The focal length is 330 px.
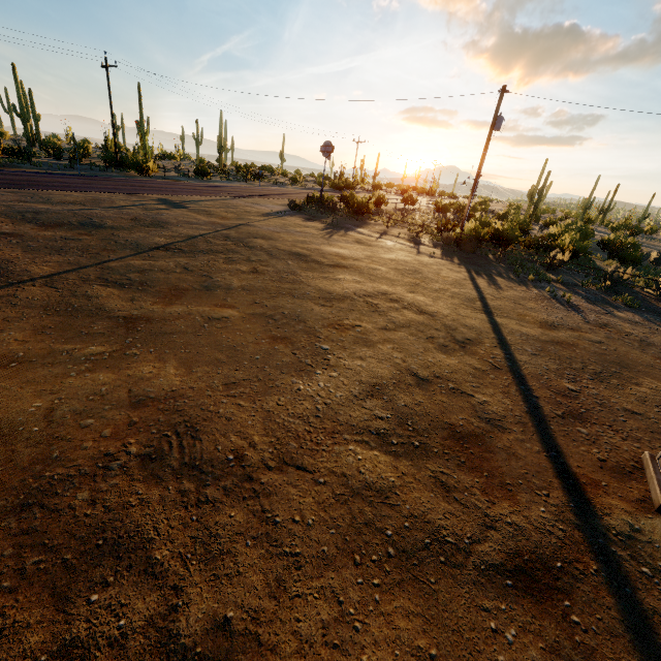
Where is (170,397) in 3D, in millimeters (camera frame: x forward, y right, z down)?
(4660, -2250, 939)

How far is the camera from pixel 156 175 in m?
31.7

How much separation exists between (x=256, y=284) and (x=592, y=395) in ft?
26.6

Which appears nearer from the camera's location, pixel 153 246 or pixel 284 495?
pixel 284 495

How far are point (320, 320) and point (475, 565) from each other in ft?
17.7

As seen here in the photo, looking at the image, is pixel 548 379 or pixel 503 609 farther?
pixel 548 379

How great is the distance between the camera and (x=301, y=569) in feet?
9.43

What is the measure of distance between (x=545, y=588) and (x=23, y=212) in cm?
1709

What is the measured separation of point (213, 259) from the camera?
10609 mm

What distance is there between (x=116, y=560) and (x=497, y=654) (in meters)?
3.14

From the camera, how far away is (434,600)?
9.29ft

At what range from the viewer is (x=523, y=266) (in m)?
17.0

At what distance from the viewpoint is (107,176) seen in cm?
2573

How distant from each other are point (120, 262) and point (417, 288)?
902 cm

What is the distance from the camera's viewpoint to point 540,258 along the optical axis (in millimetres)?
19781

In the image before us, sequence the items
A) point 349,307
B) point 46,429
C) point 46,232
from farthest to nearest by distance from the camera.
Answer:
point 46,232 > point 349,307 > point 46,429

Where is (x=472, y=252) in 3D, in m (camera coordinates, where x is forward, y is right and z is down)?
(18.70, 8.04, -4.41)

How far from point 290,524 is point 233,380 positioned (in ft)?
8.38

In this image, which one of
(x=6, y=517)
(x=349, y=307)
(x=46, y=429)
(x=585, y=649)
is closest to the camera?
(x=585, y=649)

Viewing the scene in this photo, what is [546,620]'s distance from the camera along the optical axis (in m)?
2.82

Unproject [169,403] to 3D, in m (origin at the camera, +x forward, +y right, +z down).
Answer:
(4.54, -2.21, 1.00)

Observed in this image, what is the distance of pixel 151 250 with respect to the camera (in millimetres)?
10625

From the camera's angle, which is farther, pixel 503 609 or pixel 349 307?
pixel 349 307
